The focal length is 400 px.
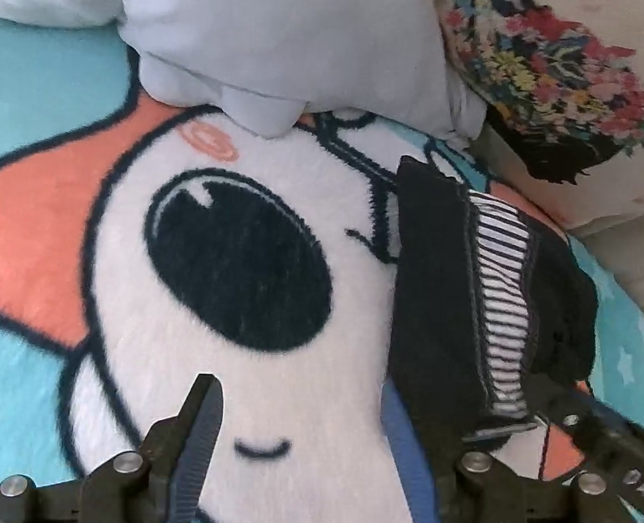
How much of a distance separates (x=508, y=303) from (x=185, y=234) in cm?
17.0

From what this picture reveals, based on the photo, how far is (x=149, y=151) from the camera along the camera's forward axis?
0.193 meters

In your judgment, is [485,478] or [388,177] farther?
[388,177]

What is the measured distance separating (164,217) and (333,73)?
4.88 inches

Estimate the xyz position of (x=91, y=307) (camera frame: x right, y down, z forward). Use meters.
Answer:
(-0.099, 0.019, 0.153)

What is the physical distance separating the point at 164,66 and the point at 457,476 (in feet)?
0.765

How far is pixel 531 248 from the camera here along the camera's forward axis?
0.706ft

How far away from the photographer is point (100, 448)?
13.4 centimetres

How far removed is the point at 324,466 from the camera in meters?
0.176

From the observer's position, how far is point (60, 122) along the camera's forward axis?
17.2 centimetres

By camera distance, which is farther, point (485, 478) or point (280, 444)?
point (280, 444)

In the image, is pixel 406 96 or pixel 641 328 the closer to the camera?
pixel 406 96

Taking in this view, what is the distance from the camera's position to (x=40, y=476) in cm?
11.7

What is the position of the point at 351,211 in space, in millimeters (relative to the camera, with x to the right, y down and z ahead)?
(17, -30, 240)

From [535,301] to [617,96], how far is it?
0.135 meters

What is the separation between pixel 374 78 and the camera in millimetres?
228

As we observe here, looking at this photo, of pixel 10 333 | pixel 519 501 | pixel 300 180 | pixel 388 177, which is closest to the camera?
pixel 519 501

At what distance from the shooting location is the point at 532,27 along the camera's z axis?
17.7 centimetres

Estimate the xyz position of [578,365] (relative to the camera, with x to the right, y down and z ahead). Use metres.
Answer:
(0.162, 0.063, 0.211)

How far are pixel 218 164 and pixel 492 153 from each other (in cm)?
22.7

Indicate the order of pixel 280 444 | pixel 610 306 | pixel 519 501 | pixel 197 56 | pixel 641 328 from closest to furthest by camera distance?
pixel 519 501 < pixel 280 444 < pixel 197 56 < pixel 610 306 < pixel 641 328

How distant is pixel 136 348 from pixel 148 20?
0.170 meters

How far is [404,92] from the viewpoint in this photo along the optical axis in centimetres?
24.4
